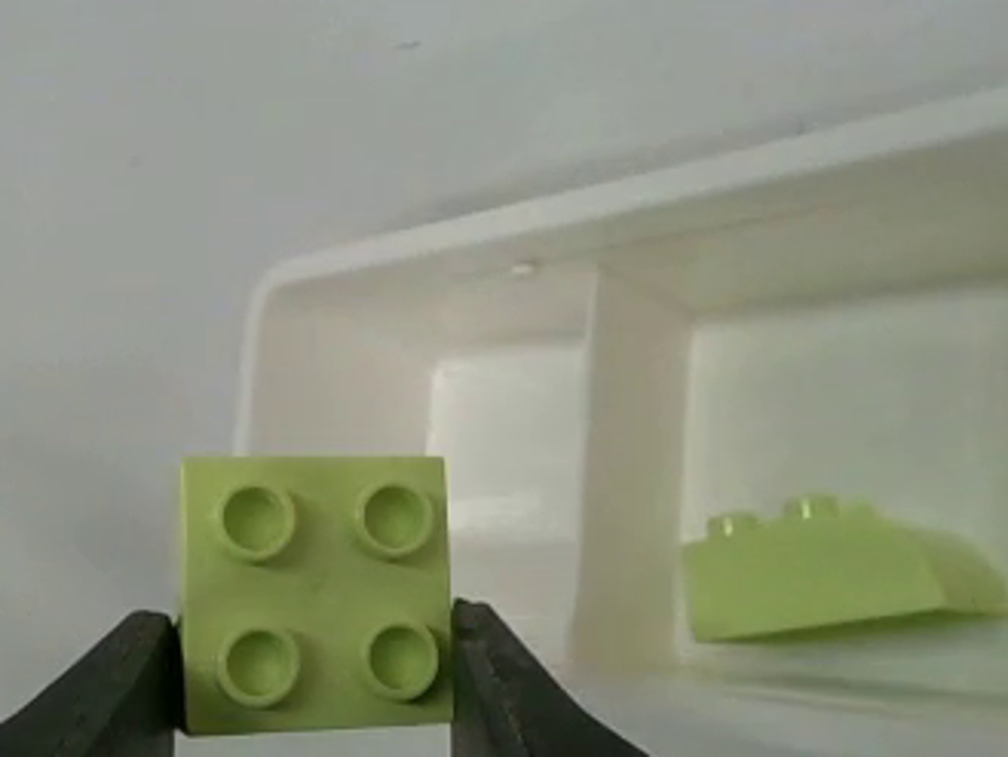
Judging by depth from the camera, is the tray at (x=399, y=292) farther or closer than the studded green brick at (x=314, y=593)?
farther
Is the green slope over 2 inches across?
no
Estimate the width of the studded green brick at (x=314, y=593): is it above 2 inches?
no
